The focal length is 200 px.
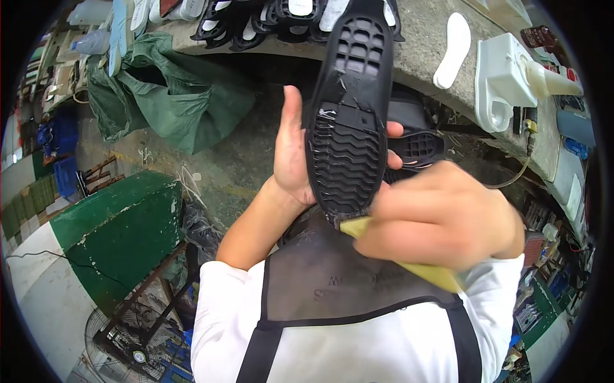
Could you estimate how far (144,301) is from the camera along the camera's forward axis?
1119 millimetres

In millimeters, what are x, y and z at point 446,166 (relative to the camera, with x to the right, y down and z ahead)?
(100, -20, 105)

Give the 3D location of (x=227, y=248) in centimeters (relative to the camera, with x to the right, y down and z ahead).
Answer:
(-11.7, 8.6, 30.1)

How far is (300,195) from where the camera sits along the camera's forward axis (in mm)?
229

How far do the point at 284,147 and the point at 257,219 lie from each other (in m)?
0.114

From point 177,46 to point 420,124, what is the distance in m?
0.555

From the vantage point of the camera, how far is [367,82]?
0.536ft

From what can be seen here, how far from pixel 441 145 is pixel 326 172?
0.283 m

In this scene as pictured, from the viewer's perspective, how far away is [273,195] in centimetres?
23.8

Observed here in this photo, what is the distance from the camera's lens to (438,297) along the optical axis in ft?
0.535

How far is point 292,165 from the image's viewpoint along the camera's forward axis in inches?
7.77

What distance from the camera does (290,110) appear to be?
0.587 feet

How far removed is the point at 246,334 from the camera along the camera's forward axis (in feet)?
0.549

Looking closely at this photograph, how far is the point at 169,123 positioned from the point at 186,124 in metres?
0.069

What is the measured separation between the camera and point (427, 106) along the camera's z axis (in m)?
0.775

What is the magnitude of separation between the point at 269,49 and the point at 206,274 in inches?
16.17

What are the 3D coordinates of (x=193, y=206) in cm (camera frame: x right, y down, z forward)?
(-74.0, 6.8, 123.8)
